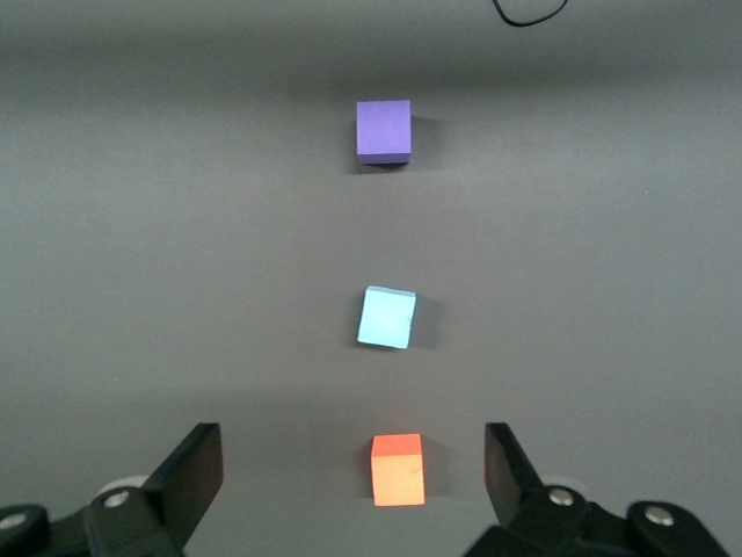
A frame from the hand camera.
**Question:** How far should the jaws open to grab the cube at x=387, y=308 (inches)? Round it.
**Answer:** 2in

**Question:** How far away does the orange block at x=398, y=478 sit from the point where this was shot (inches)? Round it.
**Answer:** 21in

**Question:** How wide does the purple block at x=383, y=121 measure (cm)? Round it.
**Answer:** 6cm

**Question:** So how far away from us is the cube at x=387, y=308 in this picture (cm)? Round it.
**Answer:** 55cm

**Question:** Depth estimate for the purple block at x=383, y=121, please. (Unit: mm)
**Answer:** 512mm

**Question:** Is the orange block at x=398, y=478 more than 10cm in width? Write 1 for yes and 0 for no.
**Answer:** 0

